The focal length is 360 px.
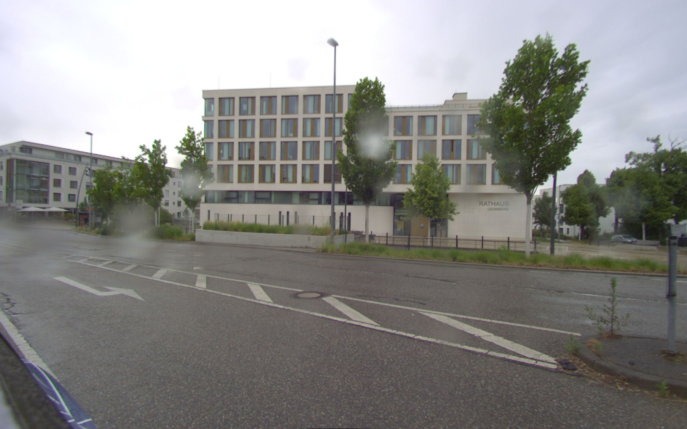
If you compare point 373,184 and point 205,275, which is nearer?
point 205,275

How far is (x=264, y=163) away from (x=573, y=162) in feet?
145

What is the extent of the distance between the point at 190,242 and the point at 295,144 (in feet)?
102

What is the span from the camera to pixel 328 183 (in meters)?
50.9

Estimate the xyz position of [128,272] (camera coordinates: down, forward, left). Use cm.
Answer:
(171, 1060, 621)

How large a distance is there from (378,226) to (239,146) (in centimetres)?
2366

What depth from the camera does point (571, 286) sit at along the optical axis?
770 cm

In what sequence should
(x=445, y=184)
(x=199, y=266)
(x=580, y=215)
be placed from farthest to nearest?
(x=580, y=215) → (x=445, y=184) → (x=199, y=266)

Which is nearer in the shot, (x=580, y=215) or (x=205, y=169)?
(x=205, y=169)

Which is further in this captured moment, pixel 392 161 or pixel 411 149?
pixel 411 149

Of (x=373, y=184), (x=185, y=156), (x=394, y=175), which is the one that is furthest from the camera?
(x=185, y=156)

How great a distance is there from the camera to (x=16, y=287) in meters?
8.29

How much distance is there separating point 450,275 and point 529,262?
4.58m

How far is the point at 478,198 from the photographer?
161 feet

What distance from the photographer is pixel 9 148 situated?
77609 millimetres

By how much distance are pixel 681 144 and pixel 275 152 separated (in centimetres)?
5725

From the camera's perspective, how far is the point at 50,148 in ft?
258

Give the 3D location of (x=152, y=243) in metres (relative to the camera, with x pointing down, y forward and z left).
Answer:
(1.92, 22.94, 11.93)

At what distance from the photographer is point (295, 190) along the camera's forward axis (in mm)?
51388

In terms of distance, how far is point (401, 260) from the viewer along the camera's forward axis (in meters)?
13.3

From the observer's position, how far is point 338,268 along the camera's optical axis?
1128 cm

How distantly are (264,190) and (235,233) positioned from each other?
106ft

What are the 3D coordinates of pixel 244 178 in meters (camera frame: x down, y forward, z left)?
(-5.12, 53.31, 14.05)
